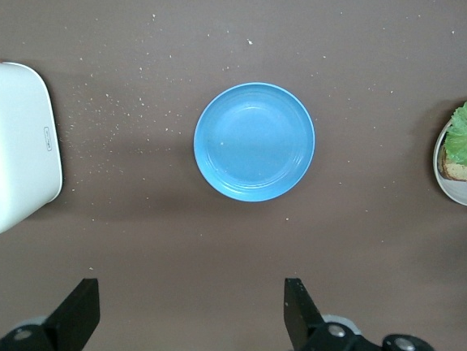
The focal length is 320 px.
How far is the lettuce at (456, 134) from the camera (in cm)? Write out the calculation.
Real span ≈ 8.8 cm
Opposite edges: (456, 109), (456, 162)
Span in pixels = 162 - 109 = 53 px
Distance = focal length · real span / span in pixels = 320 · 8.8 / 53 = 53.1 cm
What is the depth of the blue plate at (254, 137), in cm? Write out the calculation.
Real span ≈ 19.7 cm
Opposite edges: (194, 142), (314, 142)
Span in pixels = 314 - 194 = 120 px
Distance = focal length · real span / span in pixels = 320 · 19.7 / 120 = 52.5 cm
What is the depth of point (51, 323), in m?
0.114
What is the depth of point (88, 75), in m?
0.505
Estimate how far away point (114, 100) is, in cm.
51.6
